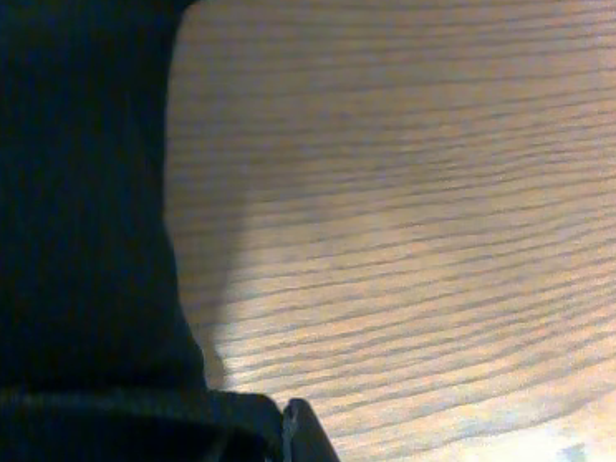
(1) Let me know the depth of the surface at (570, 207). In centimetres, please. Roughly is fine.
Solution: Approximately 20cm
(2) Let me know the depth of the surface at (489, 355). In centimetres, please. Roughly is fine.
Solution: Approximately 20cm
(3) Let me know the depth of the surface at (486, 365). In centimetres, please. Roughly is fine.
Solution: Approximately 20cm
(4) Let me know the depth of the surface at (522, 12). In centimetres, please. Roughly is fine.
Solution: Approximately 18cm
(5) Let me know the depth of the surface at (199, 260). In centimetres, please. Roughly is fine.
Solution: Approximately 15cm
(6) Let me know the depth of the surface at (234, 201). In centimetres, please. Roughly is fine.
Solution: Approximately 15cm
